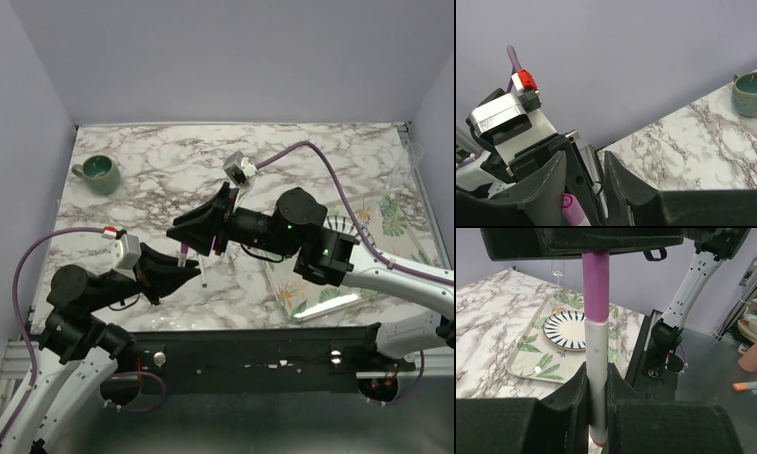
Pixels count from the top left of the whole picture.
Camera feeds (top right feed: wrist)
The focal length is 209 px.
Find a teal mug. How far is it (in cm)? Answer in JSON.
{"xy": [748, 94], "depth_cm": 50.3}
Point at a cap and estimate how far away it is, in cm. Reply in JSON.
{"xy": [572, 210], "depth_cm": 14.1}
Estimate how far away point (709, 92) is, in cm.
71.5
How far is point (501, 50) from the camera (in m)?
0.500
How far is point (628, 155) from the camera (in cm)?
64.8
